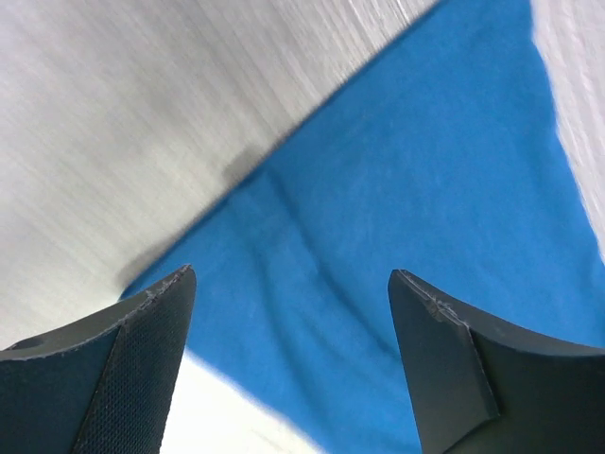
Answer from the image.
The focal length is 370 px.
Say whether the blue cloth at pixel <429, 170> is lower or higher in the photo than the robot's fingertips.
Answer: higher
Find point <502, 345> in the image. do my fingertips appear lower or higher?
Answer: higher
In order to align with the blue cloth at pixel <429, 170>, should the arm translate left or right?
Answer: right
